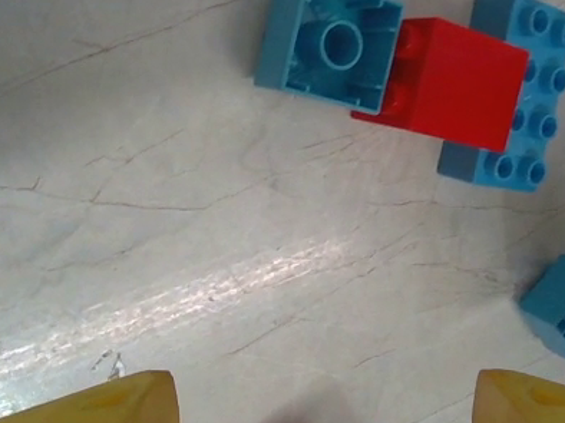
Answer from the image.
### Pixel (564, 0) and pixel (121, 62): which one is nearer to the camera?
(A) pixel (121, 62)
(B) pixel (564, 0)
A

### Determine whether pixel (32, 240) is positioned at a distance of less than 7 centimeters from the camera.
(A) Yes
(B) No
B

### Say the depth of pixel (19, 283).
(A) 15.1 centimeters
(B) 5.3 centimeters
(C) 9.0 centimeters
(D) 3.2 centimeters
A

